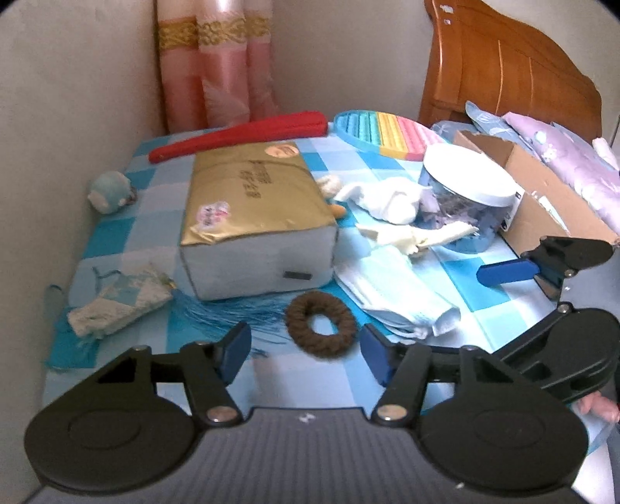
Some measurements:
A gripper closing on the pale blue pleated face mask needs an opening of about 0.038 metres.
The distance from the camera to the pale blue pleated face mask comes out to 0.180 metres.
